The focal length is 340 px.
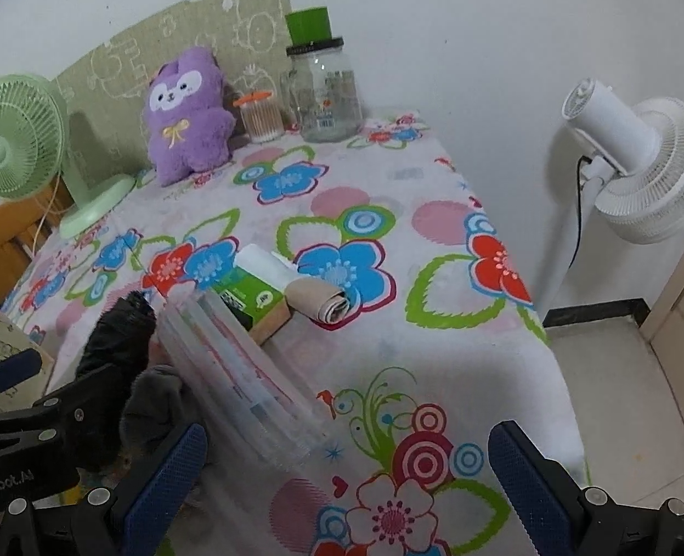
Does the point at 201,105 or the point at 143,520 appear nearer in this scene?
the point at 143,520

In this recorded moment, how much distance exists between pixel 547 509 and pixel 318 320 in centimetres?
16.0

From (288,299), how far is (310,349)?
0.034 metres

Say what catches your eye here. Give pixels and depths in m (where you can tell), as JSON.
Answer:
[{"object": "green box", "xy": [257, 297], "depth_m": 0.198}, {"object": "white standing fan", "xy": [636, 171]}, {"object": "grey cloth", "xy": [153, 402], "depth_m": 0.127}, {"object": "rolled beige cloth", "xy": [323, 297], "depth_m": 0.198}, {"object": "blurred clear plastic pack", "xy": [241, 380]}]

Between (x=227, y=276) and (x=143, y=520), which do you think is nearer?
(x=143, y=520)

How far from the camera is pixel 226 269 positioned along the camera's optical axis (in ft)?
0.867

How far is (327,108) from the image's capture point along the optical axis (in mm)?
387

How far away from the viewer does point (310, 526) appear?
12.1 centimetres

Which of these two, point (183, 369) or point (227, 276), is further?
point (227, 276)

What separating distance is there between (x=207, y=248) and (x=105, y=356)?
15.7 cm

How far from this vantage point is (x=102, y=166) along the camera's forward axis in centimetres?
54.3

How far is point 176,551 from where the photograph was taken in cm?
11.4

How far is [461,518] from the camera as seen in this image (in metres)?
0.113

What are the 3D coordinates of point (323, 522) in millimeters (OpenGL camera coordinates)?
(-9, -108, -122)

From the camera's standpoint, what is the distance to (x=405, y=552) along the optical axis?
10.6 cm

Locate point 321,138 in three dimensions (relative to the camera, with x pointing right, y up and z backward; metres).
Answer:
(-0.027, 0.186, -0.420)

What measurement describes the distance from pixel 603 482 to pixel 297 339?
3.276 feet

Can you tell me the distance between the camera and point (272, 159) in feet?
1.367
